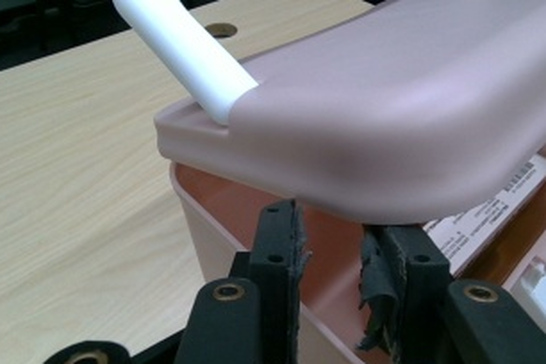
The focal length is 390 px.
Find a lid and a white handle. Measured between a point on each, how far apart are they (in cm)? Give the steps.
Lid: at (400, 109), depth: about 8.5 cm
White handle: at (206, 68), depth: about 13.0 cm
Gap across the image: about 6.0 cm
Depth gap = 13.0 - 8.5 = 4.5 cm
Total distance = sqrt(gap across the image^2 + depth gap^2) = sqrt(6.0^2 + 4.5^2) = 7.5 cm
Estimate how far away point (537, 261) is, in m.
0.167
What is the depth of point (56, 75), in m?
0.462
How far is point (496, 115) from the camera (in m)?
0.091
